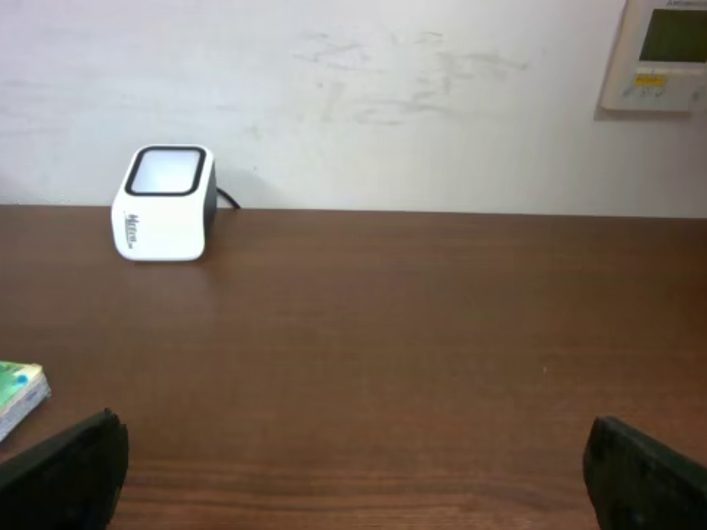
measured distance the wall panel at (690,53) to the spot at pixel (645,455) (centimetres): 62.4
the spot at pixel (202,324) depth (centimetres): 40.3
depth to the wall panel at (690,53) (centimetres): 53.1
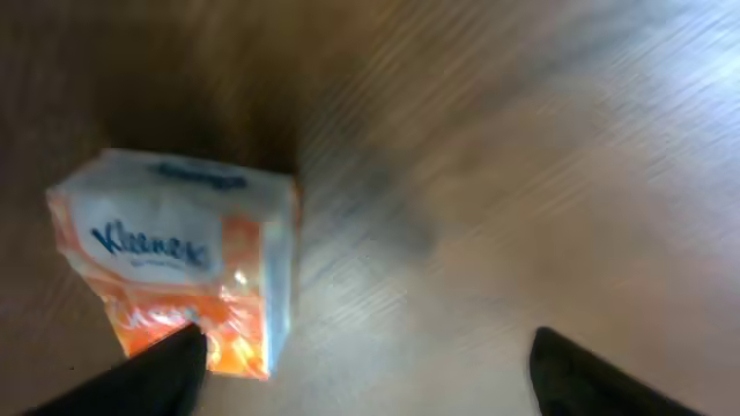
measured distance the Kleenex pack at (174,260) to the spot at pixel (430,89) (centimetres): 7.5
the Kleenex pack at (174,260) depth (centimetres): 9.2
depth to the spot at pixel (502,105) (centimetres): 9.1
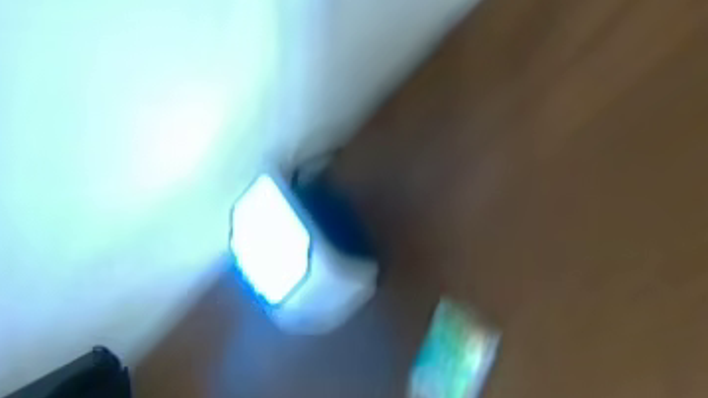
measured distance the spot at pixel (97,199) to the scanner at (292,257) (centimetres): 18.6
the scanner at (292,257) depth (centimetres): 56.7
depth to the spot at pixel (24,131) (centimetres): 49.7
